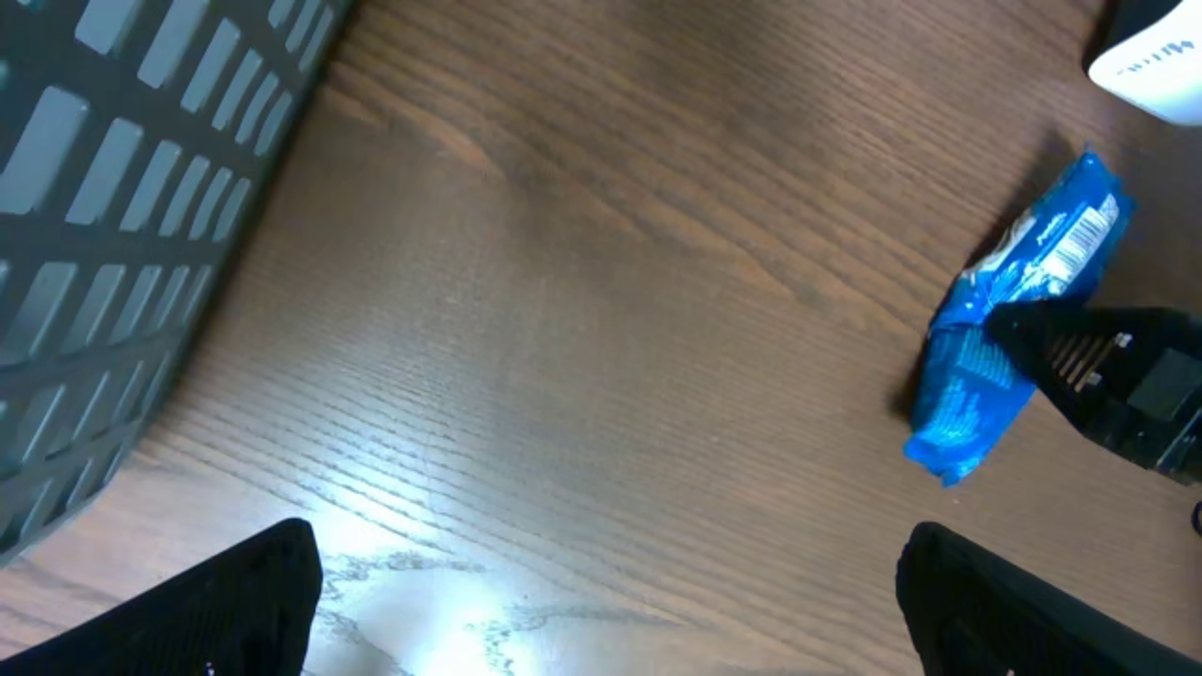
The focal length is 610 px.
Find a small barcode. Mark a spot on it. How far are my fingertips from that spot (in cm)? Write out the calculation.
Where the fingertips would meet: at (597, 555), depth ≈ 9.5 cm
Small barcode: at (1065, 261), depth ≈ 30.5 cm
Ahead = object depth - fingertip depth = 30.5 - 9.5 = 21.0 cm
Right of the fingertips ≈ 23.5 cm
Down from the fingertips ≈ -7.3 cm
Straight-line distance = √(ahead² + right² + down²) = √(21.0² + 23.5² + (-7.3)²) = 32.4 cm
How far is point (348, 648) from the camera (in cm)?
29.1
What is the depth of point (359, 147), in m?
0.277
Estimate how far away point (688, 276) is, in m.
0.308
